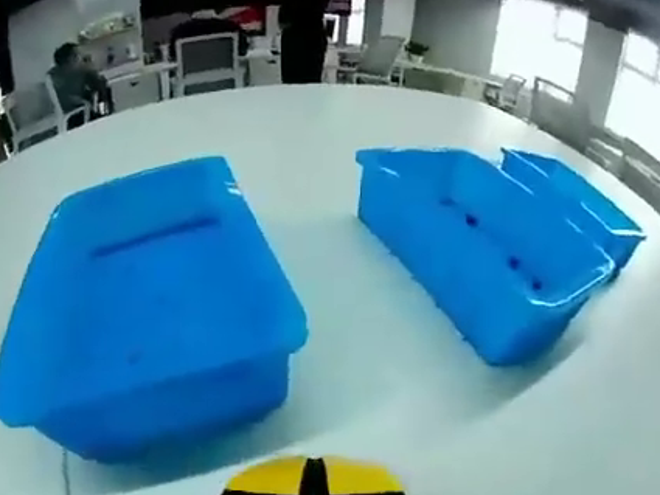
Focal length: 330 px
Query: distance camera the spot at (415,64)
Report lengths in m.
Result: Around 3.433 m.
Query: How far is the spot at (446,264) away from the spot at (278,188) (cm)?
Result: Around 17.4 cm.
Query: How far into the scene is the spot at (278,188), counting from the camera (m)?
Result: Around 0.293 m.
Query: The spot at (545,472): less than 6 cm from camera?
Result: No.
